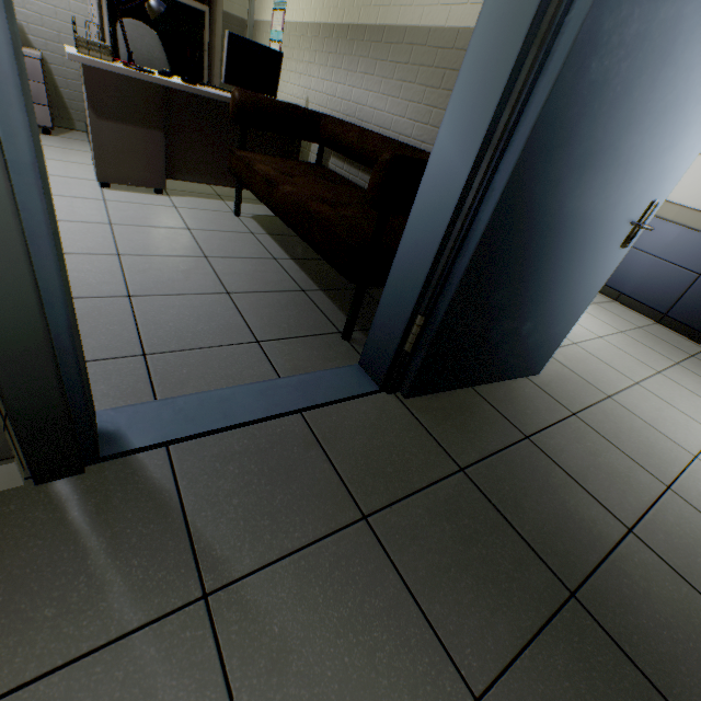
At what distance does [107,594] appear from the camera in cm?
83

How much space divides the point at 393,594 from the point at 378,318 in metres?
1.05

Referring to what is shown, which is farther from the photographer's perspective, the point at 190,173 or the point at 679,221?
the point at 679,221

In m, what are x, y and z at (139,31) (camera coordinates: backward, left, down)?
(-3.53, 2.12, -3.21)

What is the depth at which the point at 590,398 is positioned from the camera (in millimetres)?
2203

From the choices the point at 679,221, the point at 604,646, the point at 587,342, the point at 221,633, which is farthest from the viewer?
the point at 679,221

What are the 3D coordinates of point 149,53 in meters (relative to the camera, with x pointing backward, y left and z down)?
(-3.62, 2.08, -3.07)

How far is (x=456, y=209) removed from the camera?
1.22 m

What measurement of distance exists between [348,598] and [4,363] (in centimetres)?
100

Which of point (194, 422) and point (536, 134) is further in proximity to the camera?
point (194, 422)

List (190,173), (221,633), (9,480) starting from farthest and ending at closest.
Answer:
(190,173)
(9,480)
(221,633)

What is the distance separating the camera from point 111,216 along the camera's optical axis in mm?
2520

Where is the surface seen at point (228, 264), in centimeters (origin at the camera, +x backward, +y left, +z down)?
(-239, 83, -59)

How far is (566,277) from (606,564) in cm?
118

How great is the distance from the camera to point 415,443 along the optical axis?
1.49 meters

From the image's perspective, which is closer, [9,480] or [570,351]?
[9,480]

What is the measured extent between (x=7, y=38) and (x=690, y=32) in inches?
68.8

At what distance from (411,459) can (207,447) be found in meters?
0.77

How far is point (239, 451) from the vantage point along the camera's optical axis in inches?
48.5

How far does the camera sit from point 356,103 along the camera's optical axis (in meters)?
2.89

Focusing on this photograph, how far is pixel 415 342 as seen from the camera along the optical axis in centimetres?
153

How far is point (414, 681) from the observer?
2.77 feet

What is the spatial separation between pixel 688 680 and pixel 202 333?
211cm
